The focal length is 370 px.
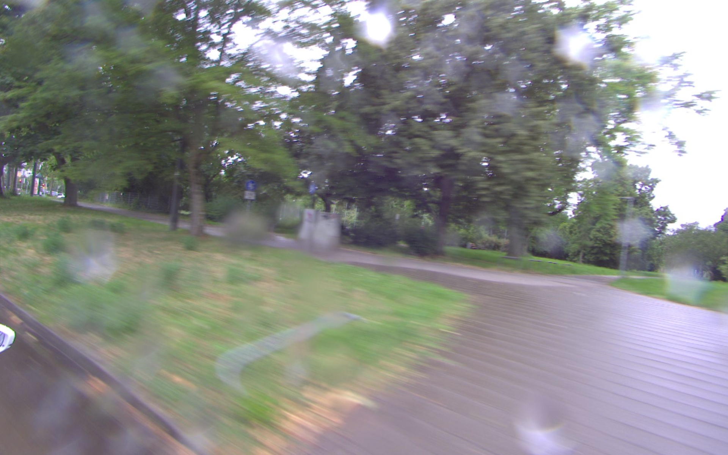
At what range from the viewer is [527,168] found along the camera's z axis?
38.9 ft

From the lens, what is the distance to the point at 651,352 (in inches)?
196

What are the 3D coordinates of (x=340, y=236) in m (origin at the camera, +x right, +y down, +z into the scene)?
(-1.25, -0.04, 18.77)

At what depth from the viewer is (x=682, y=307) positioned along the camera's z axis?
383 inches

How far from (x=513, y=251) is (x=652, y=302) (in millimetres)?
17639

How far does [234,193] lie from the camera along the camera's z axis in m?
27.1

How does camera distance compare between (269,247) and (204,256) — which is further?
(269,247)

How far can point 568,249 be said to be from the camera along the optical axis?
52.9 m

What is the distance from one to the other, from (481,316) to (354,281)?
2589mm

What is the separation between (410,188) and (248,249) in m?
6.39

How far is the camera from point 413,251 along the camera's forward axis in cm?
1573

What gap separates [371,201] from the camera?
823 inches

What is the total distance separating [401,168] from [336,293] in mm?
6675

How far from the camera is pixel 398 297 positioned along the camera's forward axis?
647 centimetres

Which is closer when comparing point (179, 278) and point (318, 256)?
point (179, 278)

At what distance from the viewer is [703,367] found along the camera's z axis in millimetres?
4559

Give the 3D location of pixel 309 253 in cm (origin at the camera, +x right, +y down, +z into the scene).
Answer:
(-187, 49, 1243)

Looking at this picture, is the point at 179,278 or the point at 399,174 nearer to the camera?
the point at 179,278

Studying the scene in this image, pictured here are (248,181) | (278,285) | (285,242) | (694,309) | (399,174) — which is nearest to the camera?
(278,285)

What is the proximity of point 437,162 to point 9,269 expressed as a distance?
433 inches

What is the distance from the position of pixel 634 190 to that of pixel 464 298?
54.0 meters

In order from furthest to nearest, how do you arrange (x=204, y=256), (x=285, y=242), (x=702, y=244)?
1. (x=702, y=244)
2. (x=285, y=242)
3. (x=204, y=256)

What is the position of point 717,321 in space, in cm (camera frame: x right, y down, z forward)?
(726, 167, 771)
